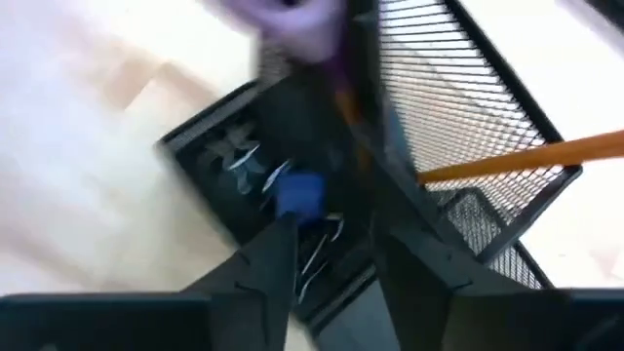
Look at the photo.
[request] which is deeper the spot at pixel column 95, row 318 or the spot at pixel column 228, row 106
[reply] The spot at pixel column 228, row 106 is more distant.
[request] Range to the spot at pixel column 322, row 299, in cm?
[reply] 16.0cm from the camera.
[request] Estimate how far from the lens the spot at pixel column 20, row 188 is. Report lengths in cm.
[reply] Around 16.0cm.
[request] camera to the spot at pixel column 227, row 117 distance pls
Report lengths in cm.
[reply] The depth is 15.9cm.
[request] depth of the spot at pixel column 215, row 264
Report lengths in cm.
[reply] Its depth is about 17.4cm.
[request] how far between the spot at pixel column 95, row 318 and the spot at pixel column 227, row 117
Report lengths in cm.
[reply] ~13.3cm
